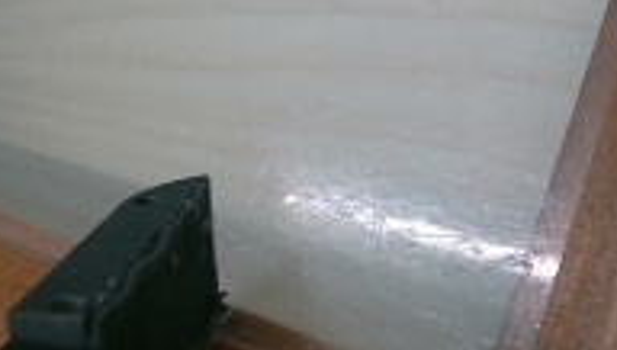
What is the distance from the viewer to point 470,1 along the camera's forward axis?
14.9 cm

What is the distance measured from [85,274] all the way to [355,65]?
100 millimetres

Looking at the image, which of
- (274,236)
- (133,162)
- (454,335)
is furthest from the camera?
(133,162)

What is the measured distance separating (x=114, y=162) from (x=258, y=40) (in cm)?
4.9

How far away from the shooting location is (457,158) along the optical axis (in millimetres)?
141

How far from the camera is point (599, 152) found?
9.0cm

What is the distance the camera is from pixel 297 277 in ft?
0.499

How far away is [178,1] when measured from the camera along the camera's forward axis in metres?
0.191

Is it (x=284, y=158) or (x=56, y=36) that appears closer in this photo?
(x=284, y=158)

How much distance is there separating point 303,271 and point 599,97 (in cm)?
7.1

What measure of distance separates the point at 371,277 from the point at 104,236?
74 mm

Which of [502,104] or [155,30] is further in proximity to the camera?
[155,30]

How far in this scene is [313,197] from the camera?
0.510ft

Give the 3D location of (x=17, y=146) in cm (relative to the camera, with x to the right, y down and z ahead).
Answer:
(-8.0, -0.8, 20.6)

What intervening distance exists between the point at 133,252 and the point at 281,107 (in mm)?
94

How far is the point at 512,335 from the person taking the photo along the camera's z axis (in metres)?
0.107

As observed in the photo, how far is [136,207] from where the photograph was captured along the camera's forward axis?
0.290ft

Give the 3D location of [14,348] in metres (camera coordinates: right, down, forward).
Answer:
(-0.026, 0.015, 0.066)

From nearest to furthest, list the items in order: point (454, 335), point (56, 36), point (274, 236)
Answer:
point (454, 335), point (274, 236), point (56, 36)

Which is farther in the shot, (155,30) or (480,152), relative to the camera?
(155,30)

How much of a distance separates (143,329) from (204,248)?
0.065 feet

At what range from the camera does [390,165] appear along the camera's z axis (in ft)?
0.486

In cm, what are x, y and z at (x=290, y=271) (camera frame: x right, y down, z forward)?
(-0.3, 2.1, 15.3)
